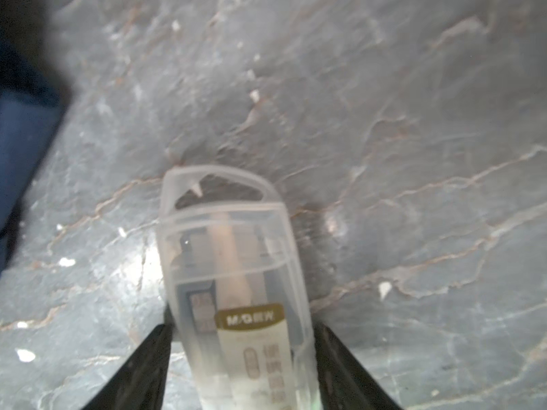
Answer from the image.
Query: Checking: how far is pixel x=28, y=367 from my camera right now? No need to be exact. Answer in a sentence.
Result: Measured from the camera, pixel x=28, y=367 is 4 in away.
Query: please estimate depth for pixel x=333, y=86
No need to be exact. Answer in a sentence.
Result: The range from the camera to pixel x=333, y=86 is 3 in.
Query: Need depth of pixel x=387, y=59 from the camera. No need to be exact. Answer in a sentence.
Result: The depth of pixel x=387, y=59 is 3 in.
